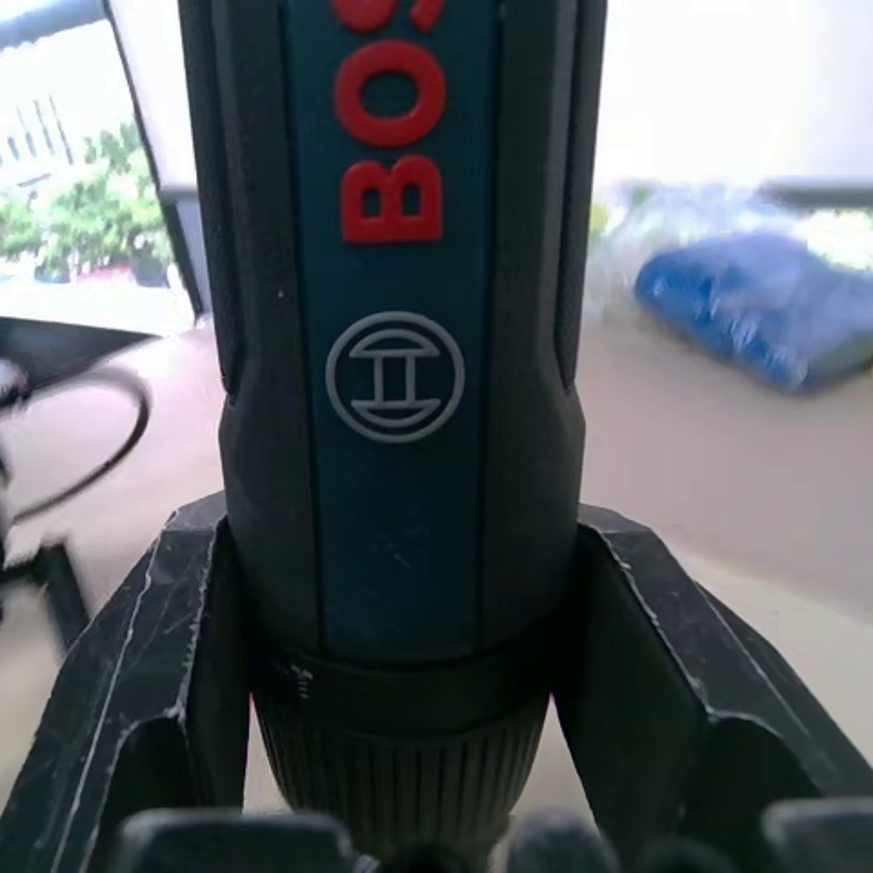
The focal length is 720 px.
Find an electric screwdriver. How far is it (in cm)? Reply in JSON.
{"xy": [397, 190], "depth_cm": 5.8}
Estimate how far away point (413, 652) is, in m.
0.07
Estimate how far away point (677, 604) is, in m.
0.06
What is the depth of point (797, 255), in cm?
53.2
